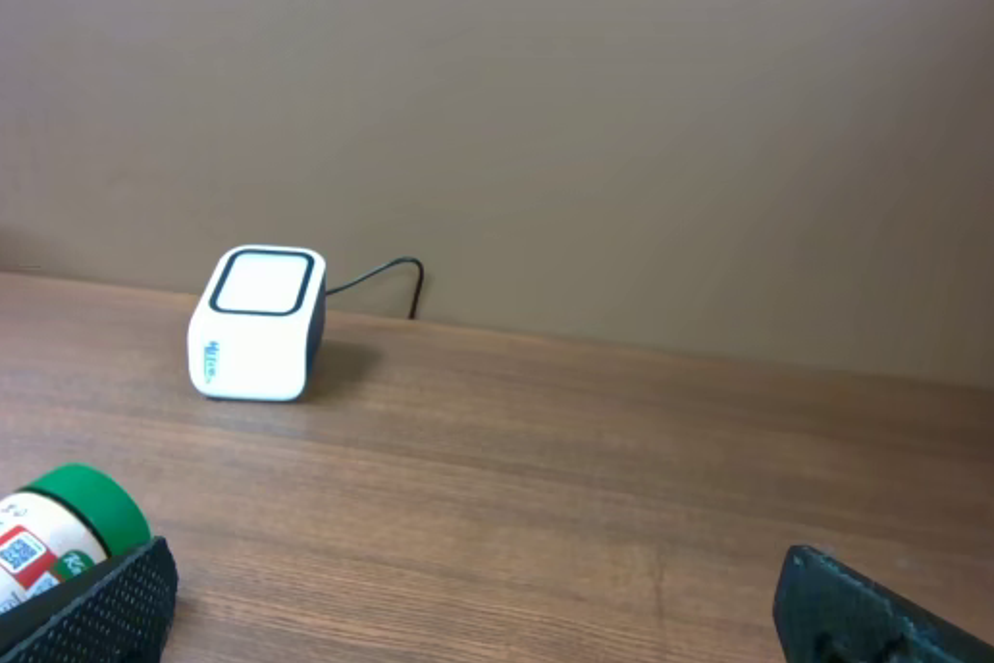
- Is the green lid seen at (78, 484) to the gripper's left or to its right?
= left
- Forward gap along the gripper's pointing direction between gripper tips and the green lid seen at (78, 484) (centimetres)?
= 16.1
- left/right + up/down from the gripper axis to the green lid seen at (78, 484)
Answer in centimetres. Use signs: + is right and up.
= [-18.5, -10.6]
